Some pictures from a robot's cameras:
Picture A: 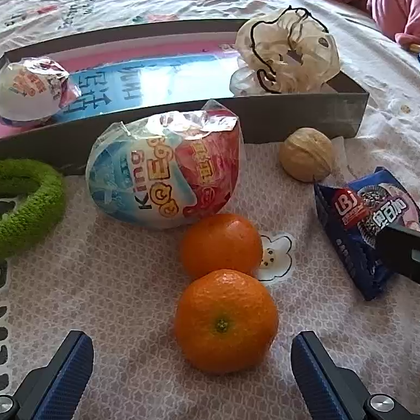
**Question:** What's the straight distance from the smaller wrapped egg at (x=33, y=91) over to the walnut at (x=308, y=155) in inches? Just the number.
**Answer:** 7.1

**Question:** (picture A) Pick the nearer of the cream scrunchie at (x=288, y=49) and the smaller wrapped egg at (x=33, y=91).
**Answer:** smaller wrapped egg

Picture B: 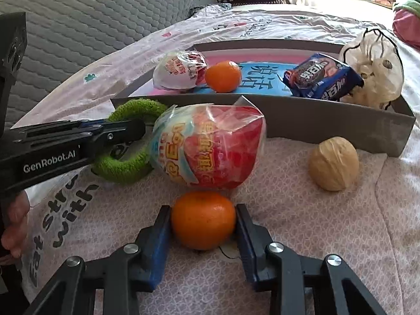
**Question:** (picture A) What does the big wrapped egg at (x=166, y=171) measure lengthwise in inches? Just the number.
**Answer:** 2.9

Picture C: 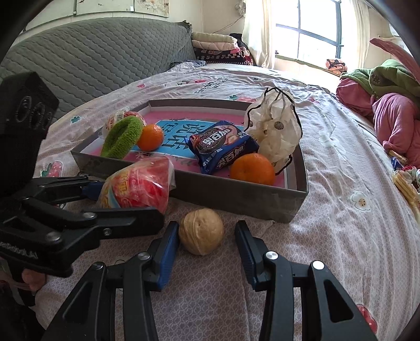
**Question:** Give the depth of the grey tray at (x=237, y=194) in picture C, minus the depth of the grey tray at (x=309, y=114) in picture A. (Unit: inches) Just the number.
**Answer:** -3.3

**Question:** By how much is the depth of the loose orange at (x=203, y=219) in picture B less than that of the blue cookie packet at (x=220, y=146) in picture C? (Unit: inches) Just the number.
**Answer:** 2.1

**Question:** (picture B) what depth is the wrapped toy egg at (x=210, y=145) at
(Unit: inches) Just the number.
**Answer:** 4.0

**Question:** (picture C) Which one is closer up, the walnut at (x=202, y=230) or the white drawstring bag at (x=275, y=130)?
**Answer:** walnut

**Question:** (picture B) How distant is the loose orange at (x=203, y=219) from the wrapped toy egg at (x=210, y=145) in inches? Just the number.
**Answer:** 1.5

